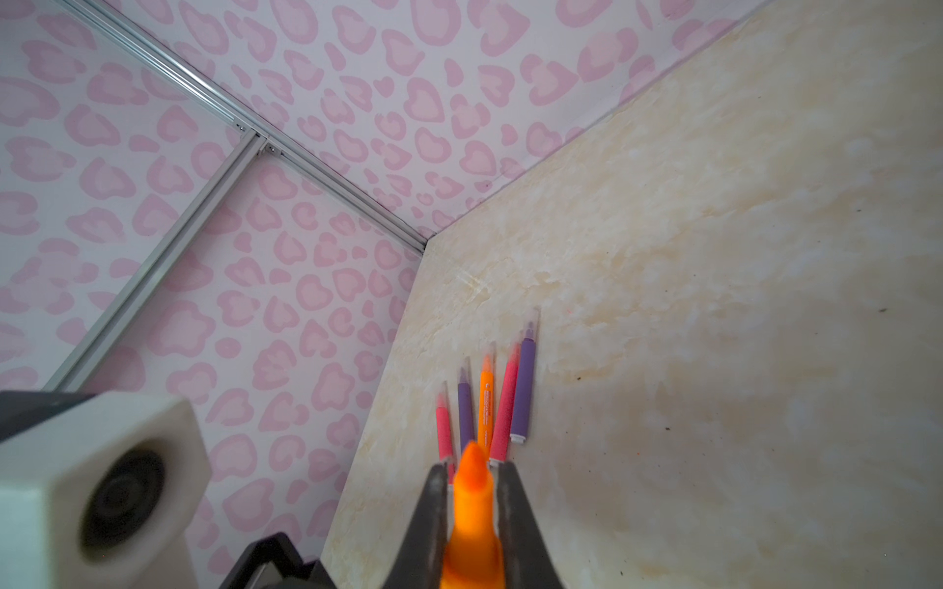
gap between jaw tips and the purple pen at pixel x=528, y=344? Give it in millimeters. Just the number.
273
What direction, left or right, puts the gripper in line with the bare orange pen at pixel x=486, y=399?
right
Could you estimate how far the bare-tipped orange pen at pixel x=473, y=563 is from the fingertips of the gripper? Give it in millimeters. Just the number.
21
Along the gripper's forward direction, how far do the fingertips have left to the bare orange pen at pixel x=486, y=399? Give it in millimeters. Just the number.
220
